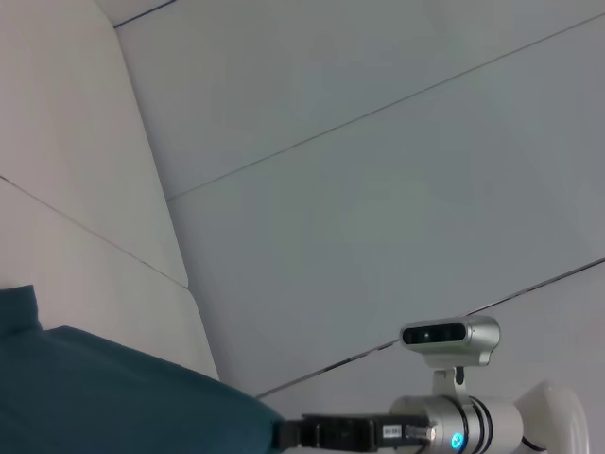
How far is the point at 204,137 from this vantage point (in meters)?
1.066

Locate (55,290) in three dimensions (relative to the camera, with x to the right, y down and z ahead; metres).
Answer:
(-0.220, 0.054, 0.529)

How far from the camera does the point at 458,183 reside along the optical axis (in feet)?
3.093

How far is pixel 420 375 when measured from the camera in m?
0.876

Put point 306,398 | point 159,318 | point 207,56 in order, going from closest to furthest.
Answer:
point 159,318 → point 306,398 → point 207,56

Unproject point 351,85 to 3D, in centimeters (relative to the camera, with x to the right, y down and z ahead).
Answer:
(9.8, -26.0, 103.0)

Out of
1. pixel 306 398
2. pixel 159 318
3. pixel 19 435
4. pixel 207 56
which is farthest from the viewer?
pixel 207 56

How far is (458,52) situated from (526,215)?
0.312 m

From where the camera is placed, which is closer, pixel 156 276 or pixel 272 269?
pixel 156 276

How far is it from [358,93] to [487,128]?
0.228m

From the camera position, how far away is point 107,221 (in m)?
0.720

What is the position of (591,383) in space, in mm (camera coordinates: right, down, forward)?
(416, 215, 820)

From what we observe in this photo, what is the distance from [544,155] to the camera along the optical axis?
0.924m

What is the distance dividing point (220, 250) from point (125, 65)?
43.0 centimetres

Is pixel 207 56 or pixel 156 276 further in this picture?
pixel 207 56

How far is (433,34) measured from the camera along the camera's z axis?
3.356 ft

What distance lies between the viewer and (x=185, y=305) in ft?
2.925

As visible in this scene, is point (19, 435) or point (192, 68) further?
point (192, 68)

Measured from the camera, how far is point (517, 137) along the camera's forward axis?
943 millimetres

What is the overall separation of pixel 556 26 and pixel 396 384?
2.154ft

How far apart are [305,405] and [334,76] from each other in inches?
22.52

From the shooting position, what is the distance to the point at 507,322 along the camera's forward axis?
2.849ft

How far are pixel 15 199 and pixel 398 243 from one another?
590mm
